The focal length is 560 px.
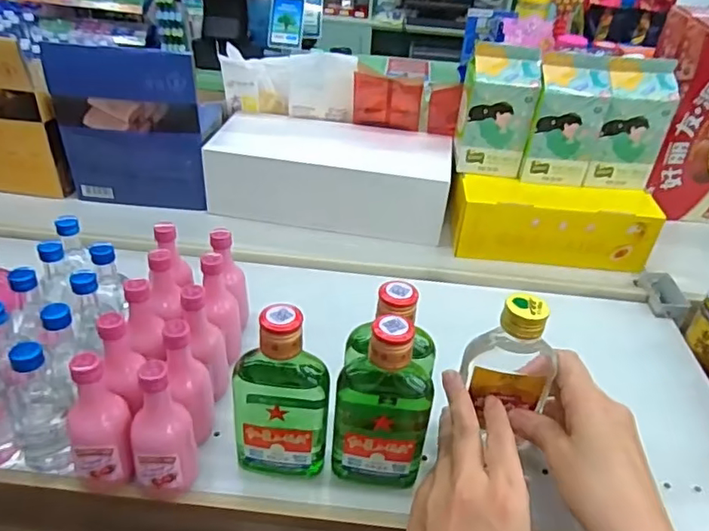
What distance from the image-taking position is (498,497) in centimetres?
31.2

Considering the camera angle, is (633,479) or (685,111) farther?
(685,111)

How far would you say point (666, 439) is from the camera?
1.484 ft

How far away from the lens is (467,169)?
2.149ft

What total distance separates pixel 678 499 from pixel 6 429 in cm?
47.4

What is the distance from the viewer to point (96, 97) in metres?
0.619

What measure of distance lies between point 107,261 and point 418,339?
0.842 feet

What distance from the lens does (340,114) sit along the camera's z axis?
2.378ft

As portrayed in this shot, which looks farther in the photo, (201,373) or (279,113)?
(279,113)

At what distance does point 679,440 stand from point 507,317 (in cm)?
20.8

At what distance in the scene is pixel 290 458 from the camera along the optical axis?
1.261ft

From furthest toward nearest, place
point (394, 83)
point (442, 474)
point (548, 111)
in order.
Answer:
point (394, 83)
point (548, 111)
point (442, 474)

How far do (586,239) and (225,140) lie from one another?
16.93 inches

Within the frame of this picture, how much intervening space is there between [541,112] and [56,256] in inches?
19.28

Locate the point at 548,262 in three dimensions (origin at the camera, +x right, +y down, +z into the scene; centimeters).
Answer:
(22.3, -0.4, 64.2)

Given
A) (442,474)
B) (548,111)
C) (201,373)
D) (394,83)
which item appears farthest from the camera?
(394,83)

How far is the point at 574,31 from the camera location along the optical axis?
2.307m

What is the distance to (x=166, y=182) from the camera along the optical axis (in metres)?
0.676

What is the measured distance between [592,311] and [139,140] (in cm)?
53.3

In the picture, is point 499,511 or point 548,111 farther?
point 548,111

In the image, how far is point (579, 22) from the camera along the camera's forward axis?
7.533 feet

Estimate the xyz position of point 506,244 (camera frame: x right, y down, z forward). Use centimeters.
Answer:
(17.2, -2.3, 63.2)

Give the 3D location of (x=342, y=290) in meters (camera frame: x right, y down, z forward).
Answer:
(-0.012, 0.025, 0.565)
